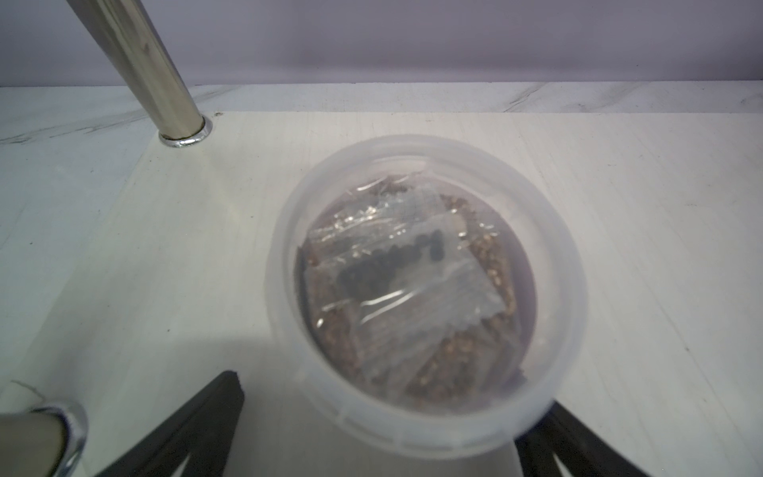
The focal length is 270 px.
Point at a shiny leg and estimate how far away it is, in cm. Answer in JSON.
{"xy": [165, 82], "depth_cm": 14.3}
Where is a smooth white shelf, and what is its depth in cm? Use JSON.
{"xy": [618, 206], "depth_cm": 15.4}
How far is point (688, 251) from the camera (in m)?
0.14
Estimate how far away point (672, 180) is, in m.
0.17
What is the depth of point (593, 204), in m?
0.15
